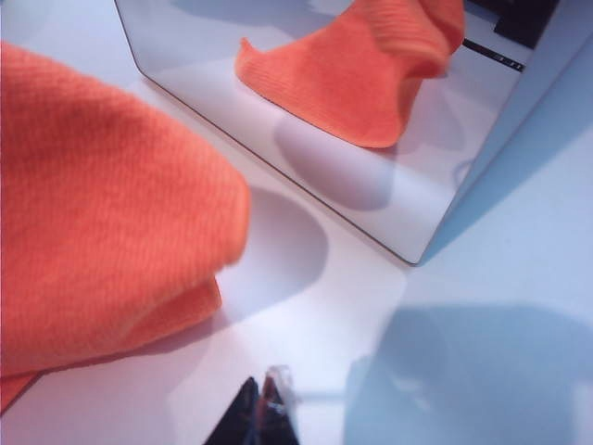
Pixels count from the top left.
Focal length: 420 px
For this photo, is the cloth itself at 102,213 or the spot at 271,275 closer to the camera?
The cloth itself at 102,213.
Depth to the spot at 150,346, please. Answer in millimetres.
Roughly 184 millimetres.
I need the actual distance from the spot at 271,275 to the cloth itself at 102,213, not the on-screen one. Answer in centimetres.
Roughly 8.7 centimetres.
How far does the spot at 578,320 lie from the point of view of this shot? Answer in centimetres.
Roughly 17.2 centimetres.
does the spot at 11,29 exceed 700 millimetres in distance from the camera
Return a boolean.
False
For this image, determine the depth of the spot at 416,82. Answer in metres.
Roughly 0.110 metres.
